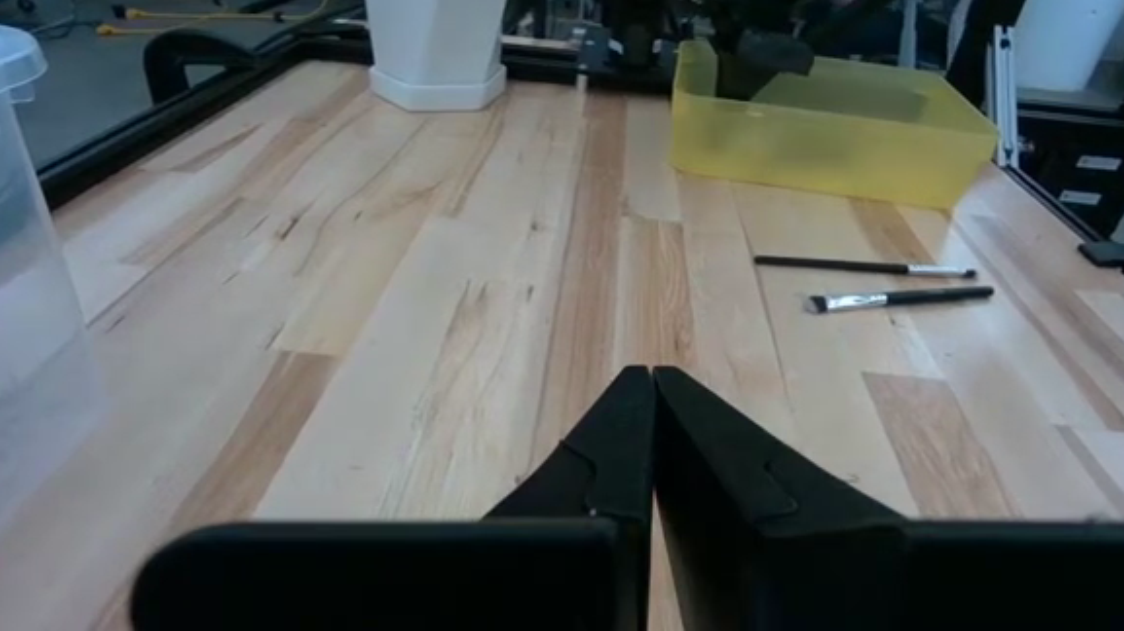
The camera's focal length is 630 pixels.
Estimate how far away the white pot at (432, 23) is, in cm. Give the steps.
Physical span ≈ 11.7 cm
Opposite edges: (368, 19), (499, 28)
Apparent span = √((499 - 368)² + (28 - 19)²) = 131 px
Depth = focal length · physical span / apparent span = 630 · 11.7 / 131 = 56.3 cm
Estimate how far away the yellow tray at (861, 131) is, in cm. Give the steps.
Physical span ≈ 24.4 cm
Opposite edges: (673, 103), (993, 149)
Apparent span = √((993 - 673)² + (149 - 103)²) = 323 px
Depth = focal length · physical span / apparent span = 630 · 24.4 / 323 = 47.6 cm
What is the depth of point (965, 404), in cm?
32.1
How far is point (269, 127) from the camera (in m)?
0.53
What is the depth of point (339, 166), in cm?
48.4
